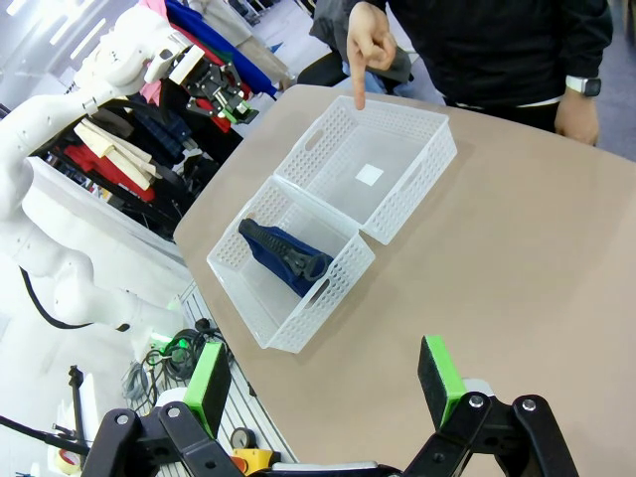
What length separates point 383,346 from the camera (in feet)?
1.50

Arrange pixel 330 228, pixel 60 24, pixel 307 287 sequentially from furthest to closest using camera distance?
1. pixel 60 24
2. pixel 330 228
3. pixel 307 287

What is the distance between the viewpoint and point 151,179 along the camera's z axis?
1962mm

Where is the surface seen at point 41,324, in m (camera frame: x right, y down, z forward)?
(-1.581, 0.451, 1.594)

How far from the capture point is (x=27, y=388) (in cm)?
148.2

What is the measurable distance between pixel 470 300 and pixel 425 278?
7.3cm

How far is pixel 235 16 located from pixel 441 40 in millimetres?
2945

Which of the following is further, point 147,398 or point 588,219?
point 147,398

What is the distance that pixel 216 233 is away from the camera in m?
0.87

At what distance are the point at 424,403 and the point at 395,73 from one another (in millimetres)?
2109

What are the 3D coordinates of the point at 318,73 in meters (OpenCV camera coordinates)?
(0.002, -1.169, 2.261)

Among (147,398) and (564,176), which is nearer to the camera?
(564,176)

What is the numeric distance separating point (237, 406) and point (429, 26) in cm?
84.8

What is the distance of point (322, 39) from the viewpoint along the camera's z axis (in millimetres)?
1985

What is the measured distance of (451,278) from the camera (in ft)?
1.46

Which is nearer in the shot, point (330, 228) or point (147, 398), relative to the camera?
point (330, 228)

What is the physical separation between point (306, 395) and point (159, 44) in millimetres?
684

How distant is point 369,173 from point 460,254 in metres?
0.25

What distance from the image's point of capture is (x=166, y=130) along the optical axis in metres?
1.82

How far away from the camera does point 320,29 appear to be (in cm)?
191.3

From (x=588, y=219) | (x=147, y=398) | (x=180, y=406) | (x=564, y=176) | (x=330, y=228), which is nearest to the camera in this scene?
(x=180, y=406)

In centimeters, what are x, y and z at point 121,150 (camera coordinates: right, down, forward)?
(-109.2, -52.8, 175.6)

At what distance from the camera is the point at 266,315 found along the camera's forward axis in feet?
2.00
